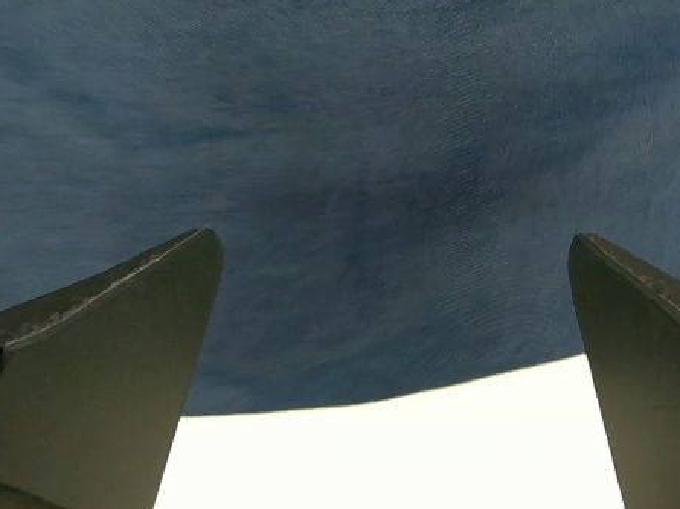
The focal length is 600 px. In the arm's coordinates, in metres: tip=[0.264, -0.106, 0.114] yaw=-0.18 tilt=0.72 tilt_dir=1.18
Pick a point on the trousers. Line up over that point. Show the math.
Trousers: pixel (423, 76)
Going straight down, the gripper lands at: (362, 178)
Error right in the picture ≈ 0.024 m
Error up in the picture ≈ 0.040 m
Picture right, in the arm's axes = (cos(yaw), sin(yaw)) = (cos(-0.18), sin(-0.18)) = (0.984, -0.179)
Picture up, in the arm's axes = (-sin(yaw), cos(yaw)) = (0.179, 0.984)
Move = error right · picture right + error up · picture up = 0.024 · (0.984, -0.179) + 0.040 · (0.179, 0.984) = (0.031, 0.035) m
Goal = tip + move = (0.264, -0.106) + (0.031, 0.035) = (0.295, -0.071) m
Distance to move = √(0.031² + 0.035²) = 0.047 m
Already lined up (within 0.02 m)? 0.047 ≥ 0.02, so no
